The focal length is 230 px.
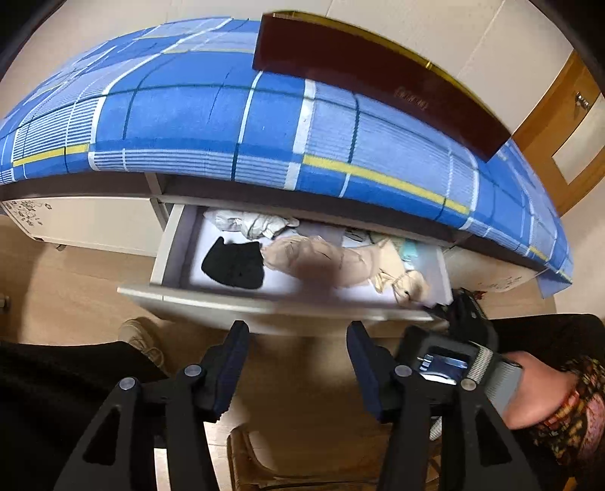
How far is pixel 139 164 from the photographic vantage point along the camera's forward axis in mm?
136

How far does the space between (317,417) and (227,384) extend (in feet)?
1.467

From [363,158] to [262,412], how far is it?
0.464 m

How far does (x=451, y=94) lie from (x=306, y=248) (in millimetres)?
275

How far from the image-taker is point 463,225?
7.39 inches

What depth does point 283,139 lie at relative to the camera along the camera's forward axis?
143 millimetres

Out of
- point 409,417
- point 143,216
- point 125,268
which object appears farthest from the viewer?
point 125,268

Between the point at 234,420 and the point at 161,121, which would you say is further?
the point at 234,420

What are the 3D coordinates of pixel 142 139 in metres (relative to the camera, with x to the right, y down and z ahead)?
(-0.115, -0.090, 0.123)

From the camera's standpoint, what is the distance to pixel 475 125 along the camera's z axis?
0.151 metres

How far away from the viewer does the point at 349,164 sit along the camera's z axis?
15.3 centimetres

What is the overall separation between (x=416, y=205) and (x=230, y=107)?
16.2 cm

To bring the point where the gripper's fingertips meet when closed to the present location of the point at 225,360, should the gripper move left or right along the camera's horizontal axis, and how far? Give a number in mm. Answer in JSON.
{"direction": "left", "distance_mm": 28}

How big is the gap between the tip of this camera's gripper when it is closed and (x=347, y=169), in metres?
0.110

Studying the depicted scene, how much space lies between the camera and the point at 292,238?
14.02 inches

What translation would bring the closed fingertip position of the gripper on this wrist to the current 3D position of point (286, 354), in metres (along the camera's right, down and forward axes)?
(-0.027, 0.156, 0.322)

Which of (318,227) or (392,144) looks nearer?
(392,144)

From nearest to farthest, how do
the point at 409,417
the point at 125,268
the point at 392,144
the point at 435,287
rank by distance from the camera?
the point at 409,417
the point at 392,144
the point at 435,287
the point at 125,268

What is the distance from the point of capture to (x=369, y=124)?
14.6cm

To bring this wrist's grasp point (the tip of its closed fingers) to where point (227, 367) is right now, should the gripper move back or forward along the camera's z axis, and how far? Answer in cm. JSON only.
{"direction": "back", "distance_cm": 5.2}

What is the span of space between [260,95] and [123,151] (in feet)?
0.369

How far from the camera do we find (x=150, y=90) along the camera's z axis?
111 mm

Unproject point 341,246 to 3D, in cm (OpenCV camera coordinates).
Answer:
(7.2, -2.8, 39.4)

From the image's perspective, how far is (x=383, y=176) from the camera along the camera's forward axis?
0.159m

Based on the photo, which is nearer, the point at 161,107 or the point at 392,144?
the point at 161,107

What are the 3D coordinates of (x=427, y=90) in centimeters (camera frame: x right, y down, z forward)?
(10.9, -14.6, 13.4)

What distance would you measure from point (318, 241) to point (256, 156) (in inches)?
8.58
